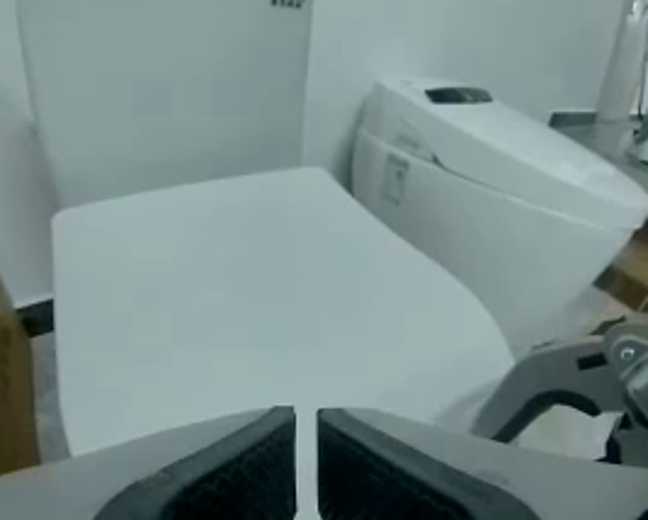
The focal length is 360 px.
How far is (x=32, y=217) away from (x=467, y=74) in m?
1.287

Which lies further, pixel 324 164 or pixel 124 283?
pixel 324 164

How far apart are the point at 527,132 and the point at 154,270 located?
78.8 centimetres

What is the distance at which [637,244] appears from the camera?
1246 millimetres

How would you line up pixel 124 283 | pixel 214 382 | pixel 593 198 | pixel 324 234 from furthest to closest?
pixel 593 198 > pixel 324 234 > pixel 124 283 > pixel 214 382

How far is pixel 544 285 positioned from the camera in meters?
0.683

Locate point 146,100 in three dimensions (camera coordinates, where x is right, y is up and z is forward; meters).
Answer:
(-0.201, 0.180, 0.367)

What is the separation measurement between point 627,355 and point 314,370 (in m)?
0.199

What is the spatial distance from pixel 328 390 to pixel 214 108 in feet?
1.157

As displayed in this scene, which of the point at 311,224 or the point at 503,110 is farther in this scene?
the point at 503,110

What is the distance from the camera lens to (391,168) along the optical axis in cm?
78.1

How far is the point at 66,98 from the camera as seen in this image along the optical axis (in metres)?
0.316

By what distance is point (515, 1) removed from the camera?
3.434ft

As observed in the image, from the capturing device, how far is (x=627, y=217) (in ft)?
1.828

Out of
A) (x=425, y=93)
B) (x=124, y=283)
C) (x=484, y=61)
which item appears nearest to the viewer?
(x=124, y=283)

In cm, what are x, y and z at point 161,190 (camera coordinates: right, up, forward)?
(-19.1, 8.0, 40.2)

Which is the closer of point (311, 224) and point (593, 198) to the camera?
point (311, 224)

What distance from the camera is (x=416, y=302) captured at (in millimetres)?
342

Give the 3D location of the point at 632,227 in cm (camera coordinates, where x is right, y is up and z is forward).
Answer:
(57.2, 5.1, 57.5)

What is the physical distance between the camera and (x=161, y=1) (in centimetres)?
31.5

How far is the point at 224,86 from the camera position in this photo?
41.1 centimetres

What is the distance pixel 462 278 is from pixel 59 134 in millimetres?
757

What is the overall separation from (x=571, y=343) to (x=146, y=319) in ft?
0.932
